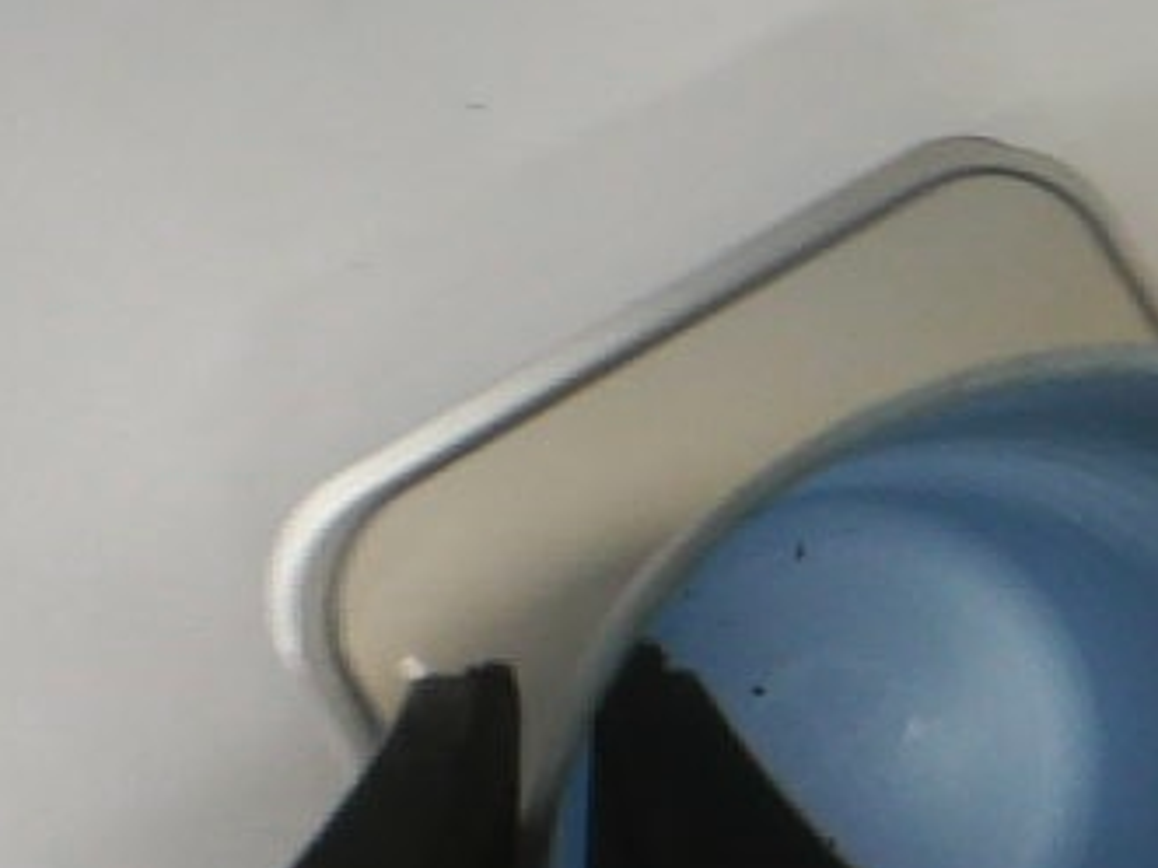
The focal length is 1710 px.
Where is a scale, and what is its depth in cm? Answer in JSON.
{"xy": [760, 390], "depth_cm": 25.6}
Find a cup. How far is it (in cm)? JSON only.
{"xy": [1114, 792], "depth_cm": 18.3}
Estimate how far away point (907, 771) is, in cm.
18.7
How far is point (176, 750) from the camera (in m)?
0.28
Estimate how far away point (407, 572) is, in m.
0.25
